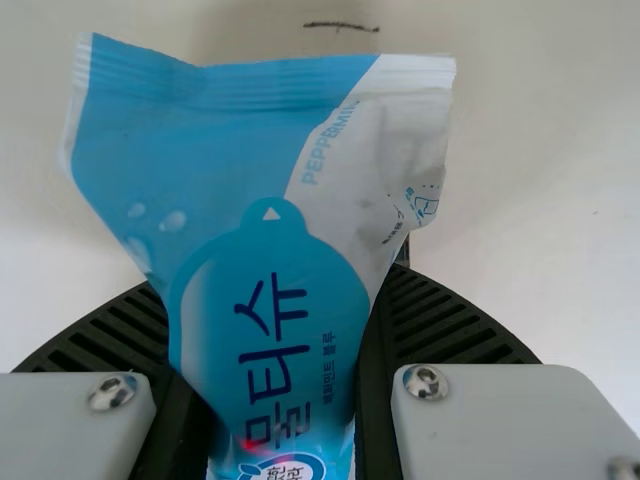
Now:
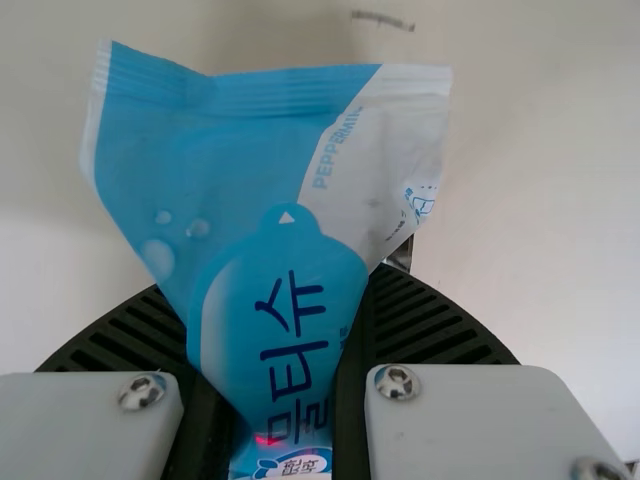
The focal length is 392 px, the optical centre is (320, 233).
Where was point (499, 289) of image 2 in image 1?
[527, 311]
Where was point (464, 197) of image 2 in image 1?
[467, 210]
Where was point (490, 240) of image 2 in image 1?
[507, 256]
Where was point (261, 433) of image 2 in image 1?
moved
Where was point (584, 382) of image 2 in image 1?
out of view
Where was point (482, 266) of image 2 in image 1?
[501, 286]
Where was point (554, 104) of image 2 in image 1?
[570, 90]
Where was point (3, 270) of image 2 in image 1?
[8, 312]
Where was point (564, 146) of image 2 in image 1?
[592, 139]
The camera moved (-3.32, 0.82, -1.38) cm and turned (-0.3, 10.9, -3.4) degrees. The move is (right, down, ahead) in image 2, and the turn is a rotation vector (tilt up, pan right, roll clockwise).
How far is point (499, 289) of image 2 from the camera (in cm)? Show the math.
In image 1: (527, 311)
Lens distortion: small
Without the rotation = (527, 311) rotated by (0.3, -10.9, 3.4) degrees = (435, 312)
Shift in x = 435 - 499 = -64 px
Pixels from centre = 435 - 320 = 115 px
Depth = (focal length · move right - pixels from centre · move ahead) / shift = (392 · (-3.32) - 115 · (-1.38)) / (-64) = (-1301.44 - (-158.7)) / (-64) = -1142.74 / (-64) = 17.9 cm
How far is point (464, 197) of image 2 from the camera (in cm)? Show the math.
In image 1: (467, 210)
Lens distortion: small
Without the rotation = (467, 210) rotated by (0.3, -10.9, 3.4) degrees = (388, 215)
Shift in x = 388 - 464 = -76 px
Pixels from centre = 388 - 320 = 68 px
Depth = (focal length · move right - pixels from centre · move ahead) / shift = (392 · (-3.32) - 68 · (-1.38)) / (-76) = (-1301.44 - (-93.84)) / (-76) = -1207.6 / (-76) = 15.9 cm
